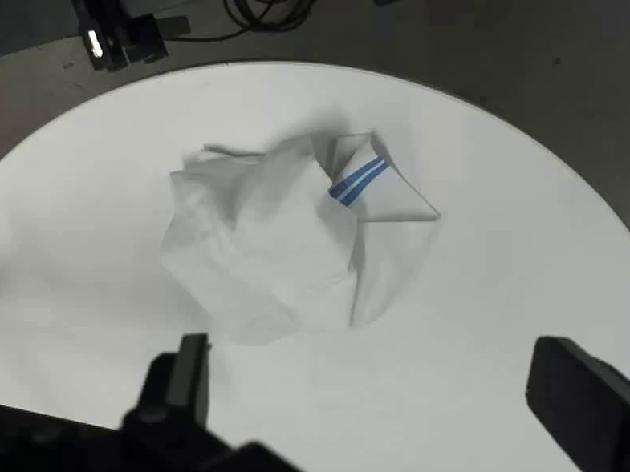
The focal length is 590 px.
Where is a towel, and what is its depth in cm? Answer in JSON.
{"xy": [299, 231], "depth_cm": 50.4}
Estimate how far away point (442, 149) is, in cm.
54.0
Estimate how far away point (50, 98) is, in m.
1.363
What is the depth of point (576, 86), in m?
1.152
